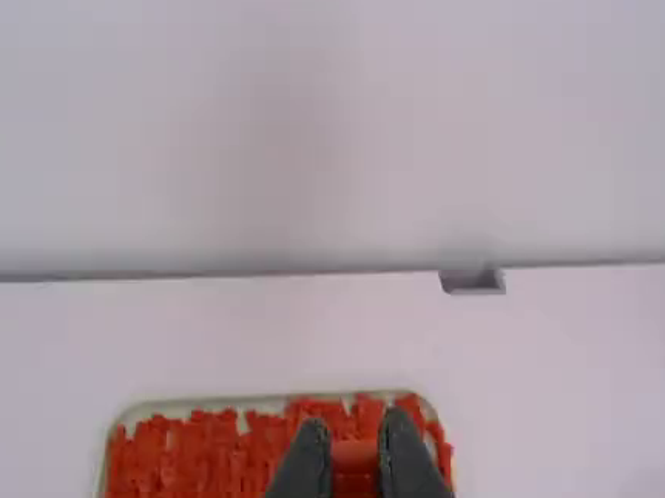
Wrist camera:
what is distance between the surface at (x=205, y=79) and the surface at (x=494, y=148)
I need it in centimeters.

Around 25.4 centimeters.

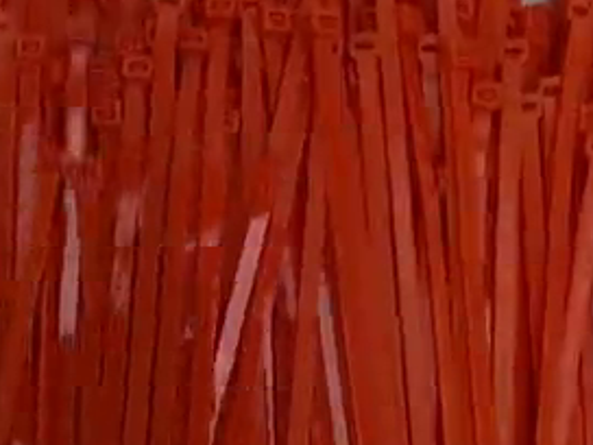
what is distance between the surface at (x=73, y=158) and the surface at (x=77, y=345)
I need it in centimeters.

Around 5.5 centimeters.

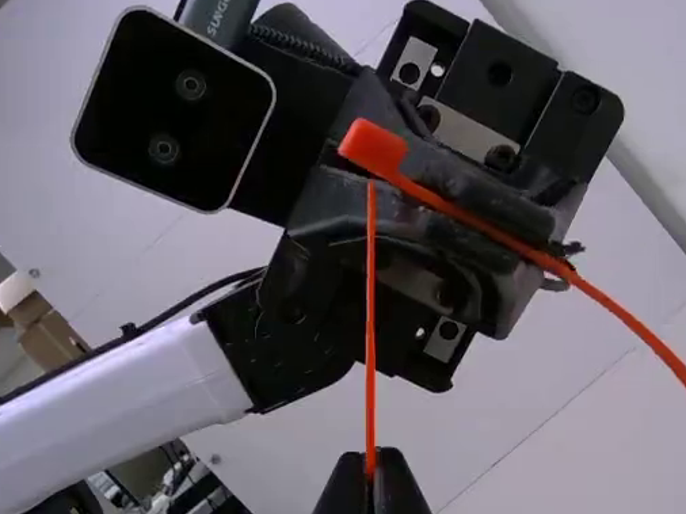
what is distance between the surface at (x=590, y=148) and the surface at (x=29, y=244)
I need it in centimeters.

Around 86.5 centimeters.

